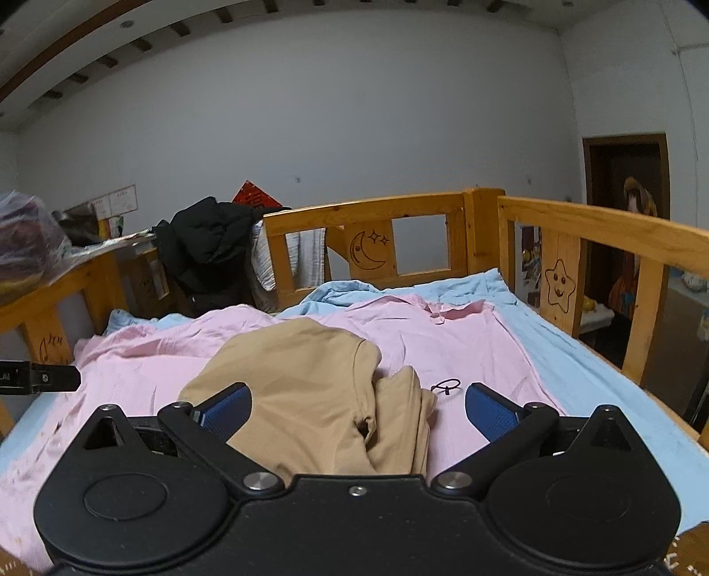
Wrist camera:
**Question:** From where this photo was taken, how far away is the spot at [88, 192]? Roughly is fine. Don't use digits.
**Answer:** Two hundred seven centimetres.

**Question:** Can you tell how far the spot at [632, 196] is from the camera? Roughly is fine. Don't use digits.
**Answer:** One hundred ninety-three centimetres.

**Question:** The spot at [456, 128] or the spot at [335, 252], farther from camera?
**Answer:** The spot at [456, 128].

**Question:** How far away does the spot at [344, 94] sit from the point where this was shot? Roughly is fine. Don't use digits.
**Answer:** Two hundred four centimetres.

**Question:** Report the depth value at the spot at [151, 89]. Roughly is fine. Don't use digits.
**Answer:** One hundred eighty-six centimetres.

